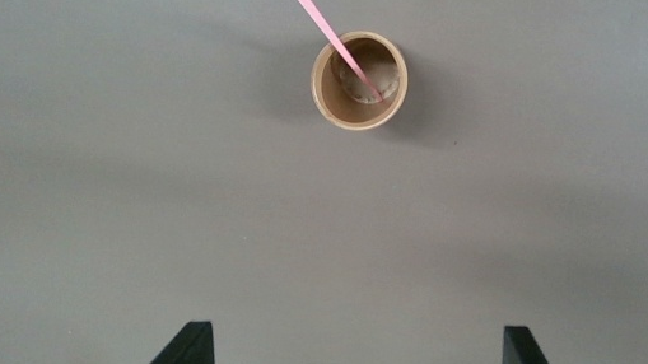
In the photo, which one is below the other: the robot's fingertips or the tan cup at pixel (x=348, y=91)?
the robot's fingertips
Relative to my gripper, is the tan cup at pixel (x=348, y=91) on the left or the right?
left
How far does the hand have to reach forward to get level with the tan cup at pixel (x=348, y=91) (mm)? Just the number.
379
